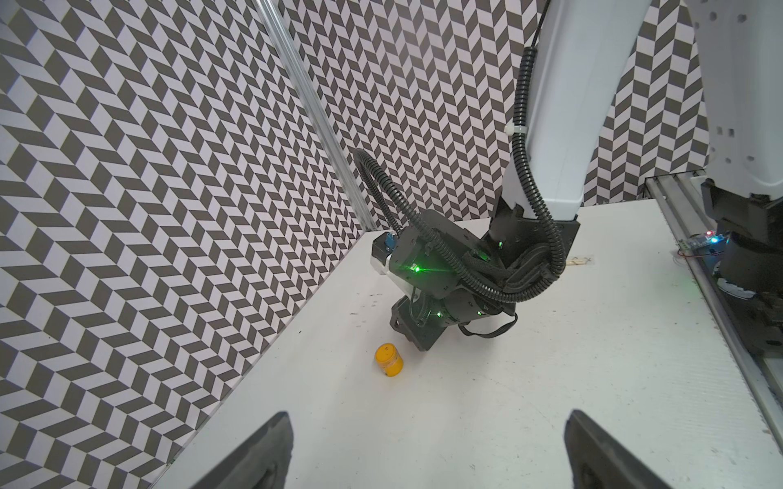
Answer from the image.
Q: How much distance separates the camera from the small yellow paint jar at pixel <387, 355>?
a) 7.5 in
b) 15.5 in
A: b
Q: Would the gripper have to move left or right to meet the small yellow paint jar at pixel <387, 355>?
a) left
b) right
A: a
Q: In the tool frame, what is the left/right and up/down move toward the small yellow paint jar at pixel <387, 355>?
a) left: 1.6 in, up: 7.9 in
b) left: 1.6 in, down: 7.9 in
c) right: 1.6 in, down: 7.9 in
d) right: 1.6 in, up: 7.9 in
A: b
